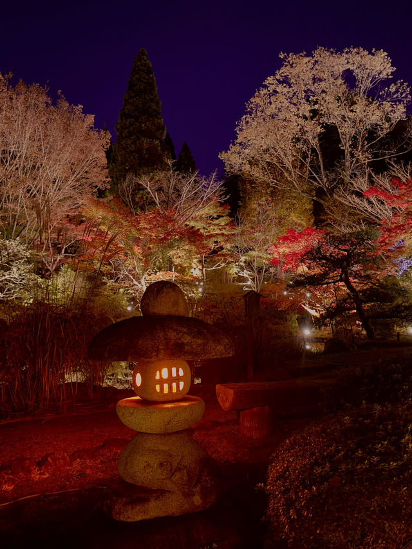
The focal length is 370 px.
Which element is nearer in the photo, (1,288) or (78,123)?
(1,288)

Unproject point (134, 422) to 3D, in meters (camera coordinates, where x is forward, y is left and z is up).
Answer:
(2.62, 0.50, -1.04)

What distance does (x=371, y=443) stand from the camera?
6.66 feet

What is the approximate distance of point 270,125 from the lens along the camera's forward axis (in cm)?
1487

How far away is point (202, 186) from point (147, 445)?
11977 millimetres

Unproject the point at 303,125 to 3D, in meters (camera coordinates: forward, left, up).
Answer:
(14.56, -3.79, 5.80)

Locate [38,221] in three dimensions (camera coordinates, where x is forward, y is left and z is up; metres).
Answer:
(4.19, 1.87, 0.60)

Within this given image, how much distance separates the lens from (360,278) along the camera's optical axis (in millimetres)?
9414

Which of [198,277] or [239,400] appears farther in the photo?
[198,277]

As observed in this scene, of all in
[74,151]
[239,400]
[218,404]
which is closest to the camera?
[239,400]

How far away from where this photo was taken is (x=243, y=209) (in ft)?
62.0

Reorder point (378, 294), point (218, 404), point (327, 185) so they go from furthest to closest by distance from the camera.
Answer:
point (327, 185) > point (378, 294) > point (218, 404)

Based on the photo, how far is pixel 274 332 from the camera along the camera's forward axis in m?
10.3

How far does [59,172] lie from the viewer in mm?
10531

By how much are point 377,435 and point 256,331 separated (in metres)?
5.07

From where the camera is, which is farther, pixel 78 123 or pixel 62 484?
pixel 78 123

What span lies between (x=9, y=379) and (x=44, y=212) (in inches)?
78.3

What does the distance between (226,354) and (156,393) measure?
1.91 ft

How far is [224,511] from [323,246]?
828 cm

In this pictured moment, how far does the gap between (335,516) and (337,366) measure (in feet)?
16.3

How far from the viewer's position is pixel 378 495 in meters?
1.75

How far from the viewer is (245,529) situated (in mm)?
2371

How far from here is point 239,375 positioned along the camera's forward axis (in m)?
6.55
